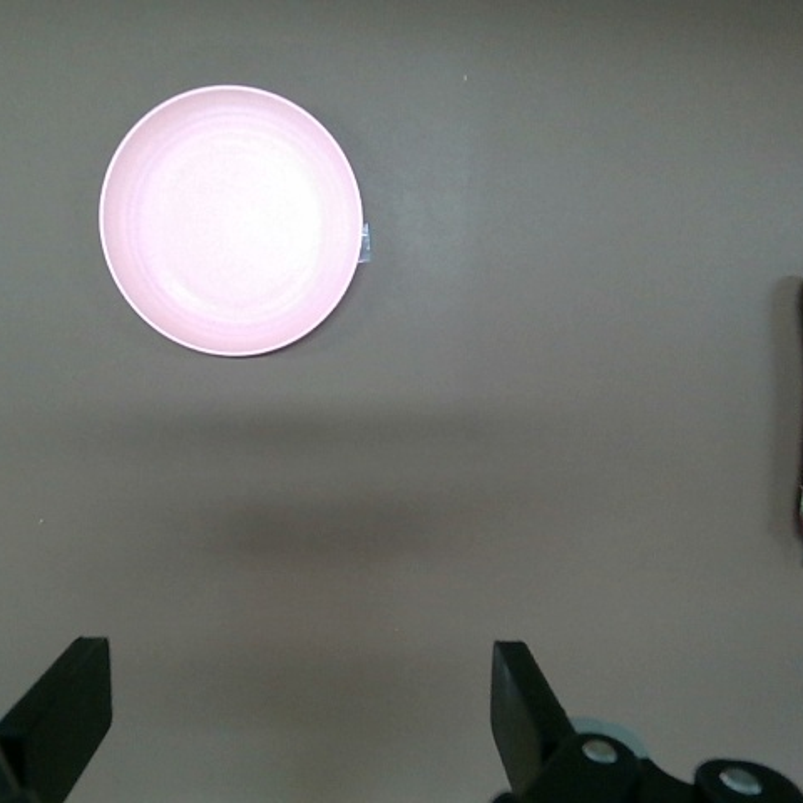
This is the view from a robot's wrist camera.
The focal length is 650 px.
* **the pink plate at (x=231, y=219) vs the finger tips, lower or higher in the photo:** Higher.
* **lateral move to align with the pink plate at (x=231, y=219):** Left by 7.8 centimetres.
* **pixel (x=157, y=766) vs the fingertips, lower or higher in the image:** Lower.
